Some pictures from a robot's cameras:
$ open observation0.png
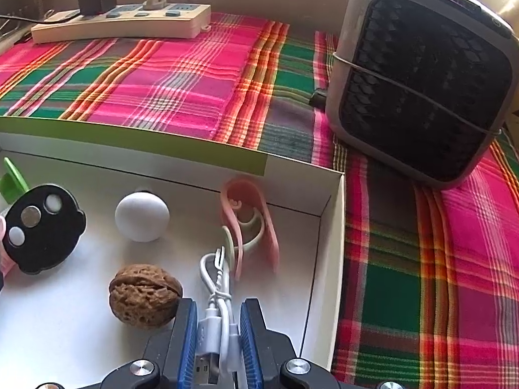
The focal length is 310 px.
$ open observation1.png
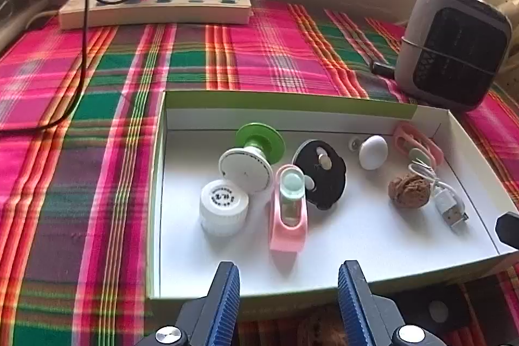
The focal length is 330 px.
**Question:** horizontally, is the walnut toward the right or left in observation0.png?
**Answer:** left

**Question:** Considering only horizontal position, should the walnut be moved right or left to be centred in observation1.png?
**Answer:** left

